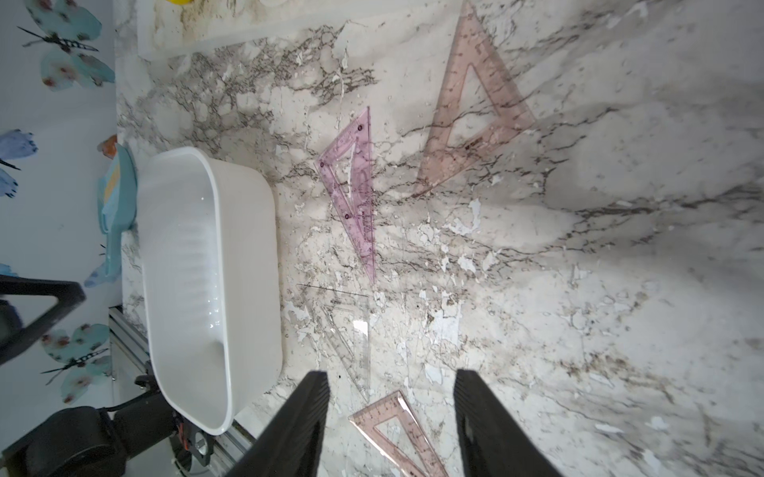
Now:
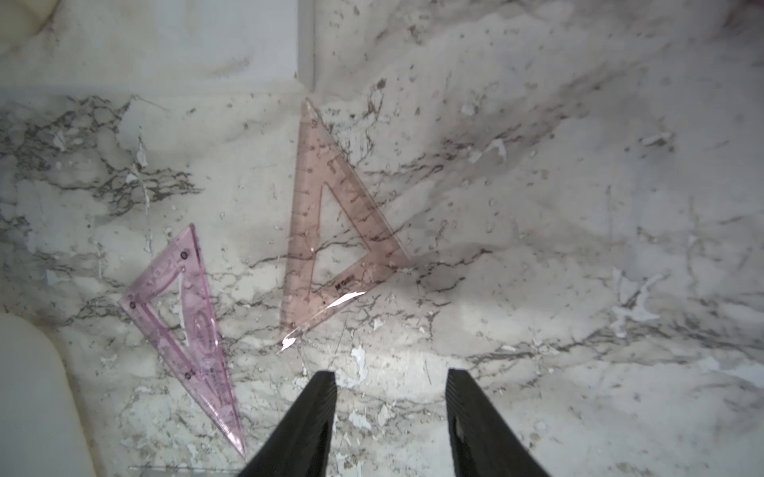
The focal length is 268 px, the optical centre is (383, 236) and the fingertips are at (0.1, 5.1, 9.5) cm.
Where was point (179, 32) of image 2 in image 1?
out of view
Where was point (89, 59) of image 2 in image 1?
out of view
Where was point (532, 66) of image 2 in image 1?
out of view
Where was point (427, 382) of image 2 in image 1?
[533, 234]
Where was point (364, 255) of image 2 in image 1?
[493, 120]
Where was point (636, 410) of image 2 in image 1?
out of view
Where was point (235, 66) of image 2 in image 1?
out of view
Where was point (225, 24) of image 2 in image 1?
out of view
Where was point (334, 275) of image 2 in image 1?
[466, 139]
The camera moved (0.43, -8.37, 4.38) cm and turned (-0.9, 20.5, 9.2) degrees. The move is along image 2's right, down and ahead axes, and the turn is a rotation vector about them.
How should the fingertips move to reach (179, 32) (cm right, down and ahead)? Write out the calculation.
Same point in image 1: out of view, so can't triangulate
Depth ≈ 11.5 cm
Right of the camera ≈ -8.8 cm
Down from the camera ≈ -8.2 cm
Offset = (right, down, depth) - fingertips = (-8.8, -8.2, 11.5) - (0.1, 5.1, 9.5) = (-8.9, -13.3, 2.0) cm
Between the fingers? no
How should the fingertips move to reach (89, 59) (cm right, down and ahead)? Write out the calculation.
Same point in image 1: out of view, so can't triangulate
Depth ≈ 12.4 cm
Right of the camera ≈ -13.7 cm
Down from the camera ≈ -7.7 cm
Offset = (right, down, depth) - fingertips = (-13.7, -7.7, 12.4) - (0.1, 5.1, 9.5) = (-13.8, -12.8, 2.9) cm
Between the fingers? no
